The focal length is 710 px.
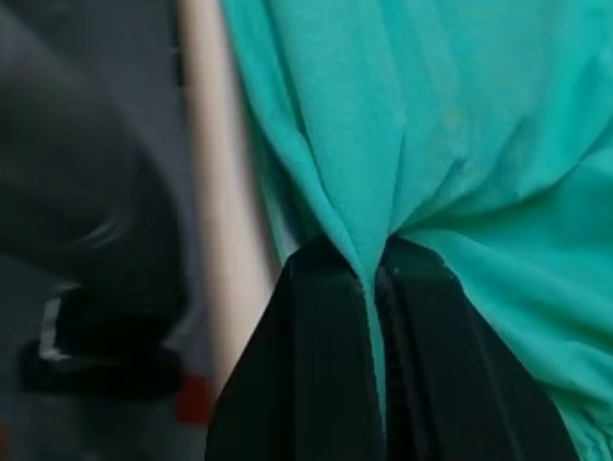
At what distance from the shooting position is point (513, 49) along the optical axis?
118 millimetres

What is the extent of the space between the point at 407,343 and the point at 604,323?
0.04m

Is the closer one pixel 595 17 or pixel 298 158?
pixel 298 158

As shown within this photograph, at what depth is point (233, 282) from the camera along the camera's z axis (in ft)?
0.33

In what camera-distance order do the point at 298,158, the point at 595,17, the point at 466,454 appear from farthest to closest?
the point at 595,17 → the point at 298,158 → the point at 466,454

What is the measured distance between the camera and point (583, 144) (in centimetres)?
11.6

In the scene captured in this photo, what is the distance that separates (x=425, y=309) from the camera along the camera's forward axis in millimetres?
77

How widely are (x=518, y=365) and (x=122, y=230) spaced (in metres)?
0.39

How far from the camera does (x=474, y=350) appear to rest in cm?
7.2

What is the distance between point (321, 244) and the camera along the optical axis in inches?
3.31

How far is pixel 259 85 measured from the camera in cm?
9.8

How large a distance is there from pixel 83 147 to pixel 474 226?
316 mm

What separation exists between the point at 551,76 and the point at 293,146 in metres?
0.05

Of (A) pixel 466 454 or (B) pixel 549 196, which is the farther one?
(B) pixel 549 196

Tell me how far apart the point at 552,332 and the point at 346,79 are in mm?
47

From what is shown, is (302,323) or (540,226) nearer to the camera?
(302,323)

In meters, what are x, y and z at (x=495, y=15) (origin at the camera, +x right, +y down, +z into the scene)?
(0.032, -0.037, 0.120)

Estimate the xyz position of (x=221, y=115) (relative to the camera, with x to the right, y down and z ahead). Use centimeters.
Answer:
(-1.3, -1.8, 11.1)

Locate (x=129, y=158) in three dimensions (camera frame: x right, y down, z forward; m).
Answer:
(-0.106, -0.043, 0.427)

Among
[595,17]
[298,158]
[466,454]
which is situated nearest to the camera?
[466,454]

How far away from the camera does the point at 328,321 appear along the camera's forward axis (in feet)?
0.25

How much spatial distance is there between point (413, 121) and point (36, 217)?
32.8cm

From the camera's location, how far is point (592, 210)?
11.5 centimetres
